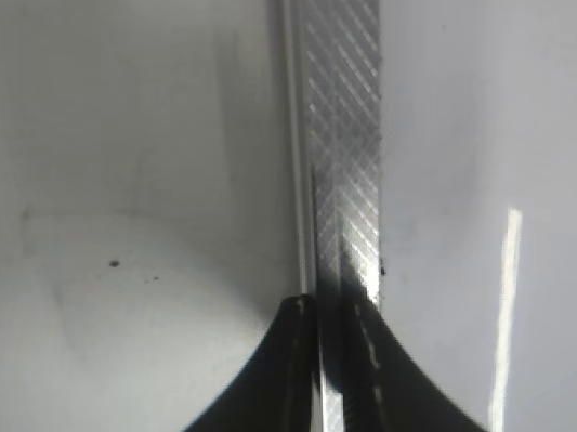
The estimated depth of point column 467, row 22 from the camera is 103 millimeters.
In the comparison between point column 204, row 164 and point column 554, row 225, the closer to the camera is point column 204, row 164.
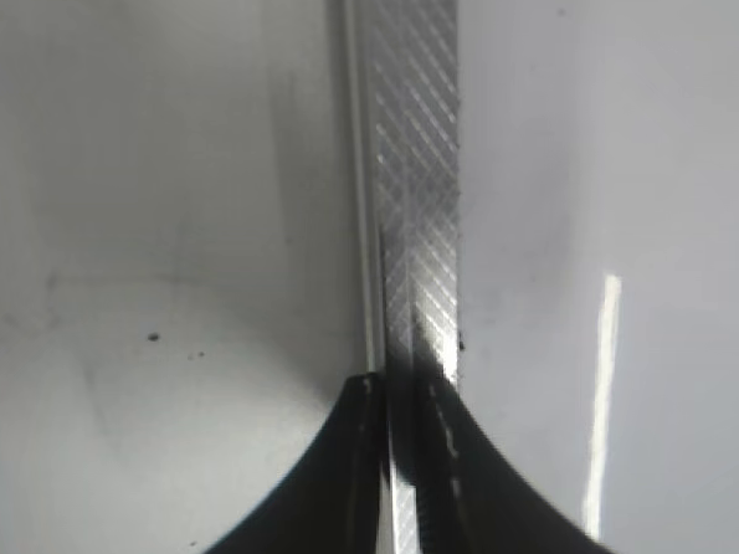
The estimated depth of point column 707, row 465 from the camera is 148 millimeters.
In the comparison between point column 322, row 523 and point column 595, row 314, the closer to the camera is point column 322, row 523.
